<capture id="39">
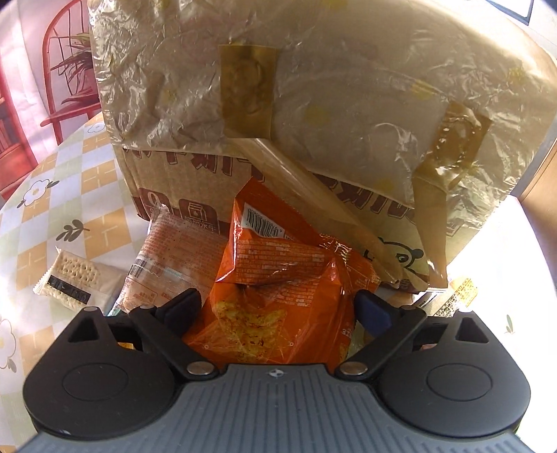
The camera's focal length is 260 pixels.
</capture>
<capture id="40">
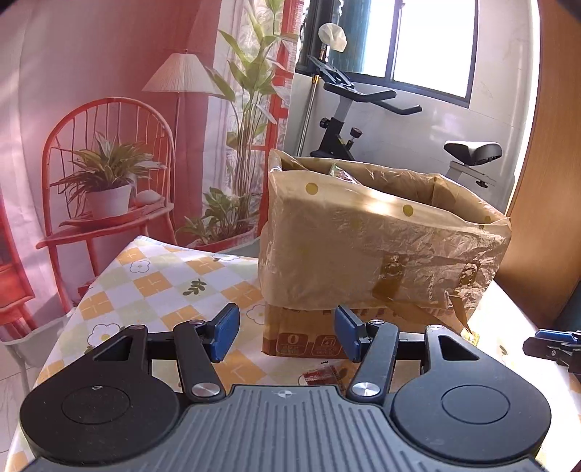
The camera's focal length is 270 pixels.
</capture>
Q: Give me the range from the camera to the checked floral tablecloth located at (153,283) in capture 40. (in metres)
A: It's roughly 0.417 m from the lens.
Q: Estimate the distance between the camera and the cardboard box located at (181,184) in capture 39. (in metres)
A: That's 0.182 m.
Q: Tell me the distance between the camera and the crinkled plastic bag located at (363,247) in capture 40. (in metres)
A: Roughly 0.245 m.
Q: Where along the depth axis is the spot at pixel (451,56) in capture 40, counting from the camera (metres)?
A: Estimated at 0.962 m.
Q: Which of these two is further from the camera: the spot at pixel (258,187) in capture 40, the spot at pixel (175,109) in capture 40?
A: The spot at pixel (258,187) in capture 40, I'd say.
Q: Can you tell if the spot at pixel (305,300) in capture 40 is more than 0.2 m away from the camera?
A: Yes.
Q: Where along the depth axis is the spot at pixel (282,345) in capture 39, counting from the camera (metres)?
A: The depth is 0.098 m.
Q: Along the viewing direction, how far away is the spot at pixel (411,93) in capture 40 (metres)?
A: I'd say 1.075 m.
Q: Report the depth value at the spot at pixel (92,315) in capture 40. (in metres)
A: About 0.326 m.
